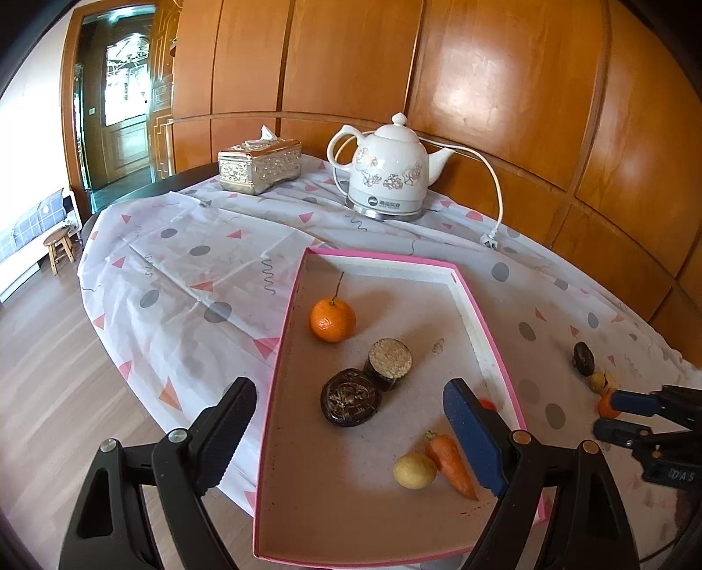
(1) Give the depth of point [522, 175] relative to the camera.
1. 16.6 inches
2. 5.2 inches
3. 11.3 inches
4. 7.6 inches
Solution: 1
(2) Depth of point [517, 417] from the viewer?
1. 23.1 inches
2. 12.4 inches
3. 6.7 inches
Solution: 3
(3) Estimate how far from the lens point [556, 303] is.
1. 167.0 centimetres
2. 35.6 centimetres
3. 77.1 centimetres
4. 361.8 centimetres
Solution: 2
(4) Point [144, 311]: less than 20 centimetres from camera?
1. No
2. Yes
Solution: 1
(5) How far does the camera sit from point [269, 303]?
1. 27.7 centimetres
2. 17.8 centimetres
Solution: 1
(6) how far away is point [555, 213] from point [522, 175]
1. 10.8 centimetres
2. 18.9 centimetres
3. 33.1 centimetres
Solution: 1
